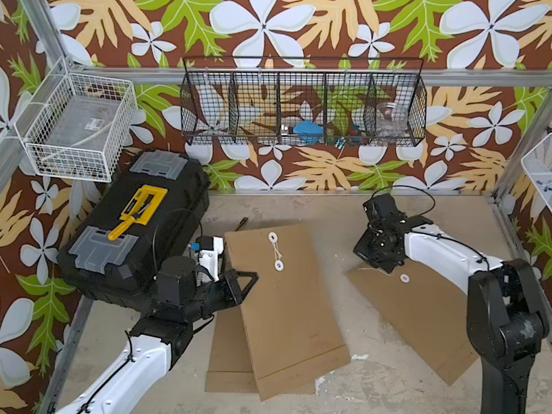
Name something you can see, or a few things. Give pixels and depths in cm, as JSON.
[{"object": "black yellow toolbox", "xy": [109, 257], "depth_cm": 85.7}, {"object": "black wire basket", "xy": [256, 114], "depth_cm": 101.0}]
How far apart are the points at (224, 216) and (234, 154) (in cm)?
18.8
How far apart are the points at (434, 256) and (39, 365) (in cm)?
85.4
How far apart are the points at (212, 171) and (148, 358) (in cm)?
75.3
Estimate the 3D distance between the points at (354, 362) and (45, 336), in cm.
69.9
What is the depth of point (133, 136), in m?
1.108
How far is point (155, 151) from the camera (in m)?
1.078
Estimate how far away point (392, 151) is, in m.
1.153
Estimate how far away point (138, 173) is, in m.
1.026
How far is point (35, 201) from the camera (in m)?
0.852
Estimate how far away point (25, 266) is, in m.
0.815
